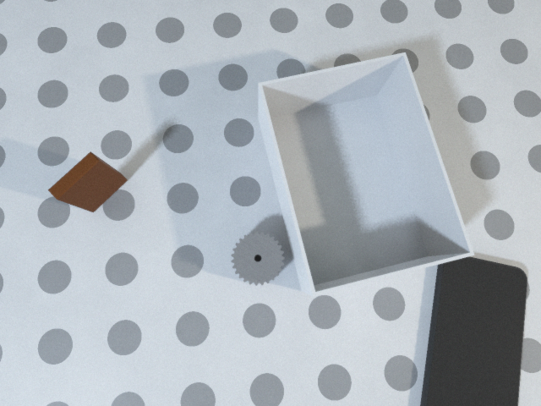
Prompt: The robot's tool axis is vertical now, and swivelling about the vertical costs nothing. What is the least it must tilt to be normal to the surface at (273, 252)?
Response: 0°

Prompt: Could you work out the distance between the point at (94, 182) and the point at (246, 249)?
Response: 5 inches

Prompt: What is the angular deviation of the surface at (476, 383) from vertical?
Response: 90°

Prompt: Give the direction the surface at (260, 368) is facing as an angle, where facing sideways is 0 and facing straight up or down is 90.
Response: 90°

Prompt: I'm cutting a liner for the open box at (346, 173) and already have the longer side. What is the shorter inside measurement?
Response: 4 inches

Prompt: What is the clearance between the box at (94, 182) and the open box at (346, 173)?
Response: 5 inches

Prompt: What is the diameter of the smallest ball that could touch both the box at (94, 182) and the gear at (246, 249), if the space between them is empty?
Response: 4 inches

